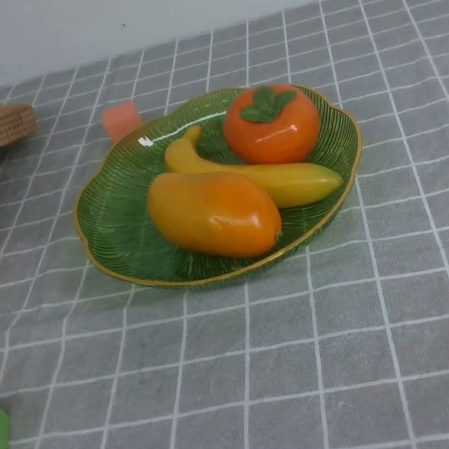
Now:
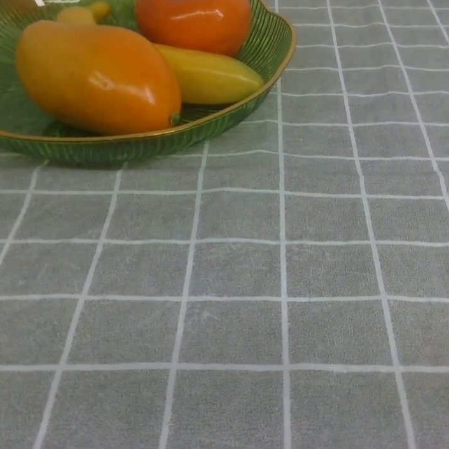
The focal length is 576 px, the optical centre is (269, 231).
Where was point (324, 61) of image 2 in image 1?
[388, 132]
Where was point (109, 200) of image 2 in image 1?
[243, 312]
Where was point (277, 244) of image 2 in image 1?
[383, 329]
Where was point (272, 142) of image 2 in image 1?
[360, 230]
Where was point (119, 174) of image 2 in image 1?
[246, 287]
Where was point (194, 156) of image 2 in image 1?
[300, 256]
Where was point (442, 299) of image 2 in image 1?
out of view
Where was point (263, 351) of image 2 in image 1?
[392, 429]
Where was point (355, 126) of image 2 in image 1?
[427, 196]
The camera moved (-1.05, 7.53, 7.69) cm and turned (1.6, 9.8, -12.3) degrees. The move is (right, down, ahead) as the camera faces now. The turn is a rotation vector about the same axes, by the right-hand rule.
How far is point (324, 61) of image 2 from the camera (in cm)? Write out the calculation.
Match in image 1: (388, 132)
Lens distortion: small
With the camera's turn undone = (388, 132) rotated by (-1.6, -9.8, 12.3) degrees = (304, 167)
Disparity in y = 167 - 61 = 106 px
Pixels from centre = 167 - 231 = -64 px
Depth = (focal length * move down - pixels from centre * move ahead) / disparity = (576 * 7.53 - (-64) * 7.69) / 106 = (4337.28 - (-492.16)) / 106 = 4829.44 / 106 = 45.6 cm
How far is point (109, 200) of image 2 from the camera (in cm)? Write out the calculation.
Match in image 1: (243, 312)
Lens distortion: small
With the camera's turn undone = (243, 312) rotated by (-1.6, -9.8, 12.3) degrees = (124, 312)
Disparity in y = 312 - 200 = 112 px
Pixels from centre = 312 - 231 = 81 px
Depth = (focal length * move down - pixels from centre * move ahead) / disparity = (576 * 7.53 - 81 * 7.69) / 112 = (4337.28 - 622.89) / 112 = 3714.39 / 112 = 33.2 cm
